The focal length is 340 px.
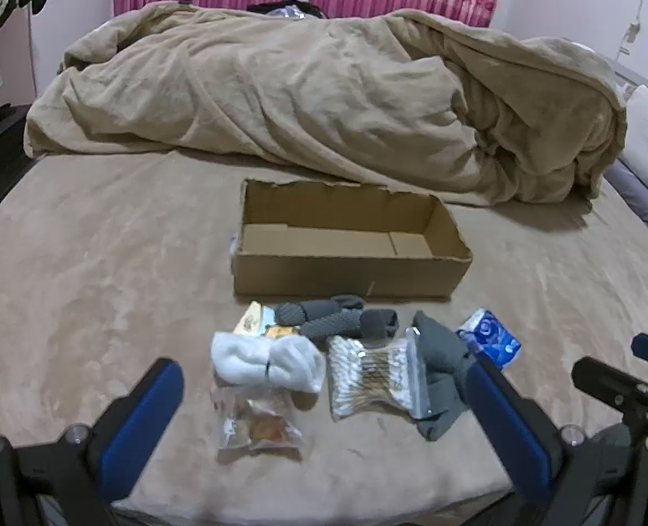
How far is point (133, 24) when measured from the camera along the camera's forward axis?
481 millimetres

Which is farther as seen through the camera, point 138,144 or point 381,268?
point 138,144

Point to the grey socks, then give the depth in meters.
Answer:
(441, 370), 0.298 meters

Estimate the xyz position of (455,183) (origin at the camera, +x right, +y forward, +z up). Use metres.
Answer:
(0.229, 0.551, 0.139)

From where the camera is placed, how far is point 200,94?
461 mm

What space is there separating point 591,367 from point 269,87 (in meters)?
0.527

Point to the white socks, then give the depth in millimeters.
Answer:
[270, 362], 257 millimeters

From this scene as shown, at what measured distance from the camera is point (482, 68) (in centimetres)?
45.8

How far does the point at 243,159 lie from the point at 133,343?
1.192 ft

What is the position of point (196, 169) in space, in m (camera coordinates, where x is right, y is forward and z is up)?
(-0.205, 0.506, 0.151)

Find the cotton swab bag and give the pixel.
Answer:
[372,375]

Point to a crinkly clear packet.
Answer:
(258, 422)

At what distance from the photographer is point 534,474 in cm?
6.0

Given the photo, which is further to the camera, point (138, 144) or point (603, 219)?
point (603, 219)

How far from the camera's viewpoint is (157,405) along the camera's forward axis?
0.090m

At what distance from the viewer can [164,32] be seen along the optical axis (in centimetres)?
55.2

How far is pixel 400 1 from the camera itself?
205.2 centimetres

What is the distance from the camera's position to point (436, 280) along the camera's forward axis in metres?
0.365

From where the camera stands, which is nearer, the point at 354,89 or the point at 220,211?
the point at 220,211

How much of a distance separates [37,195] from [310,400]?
0.530 m

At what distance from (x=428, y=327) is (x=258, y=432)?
18.6 cm
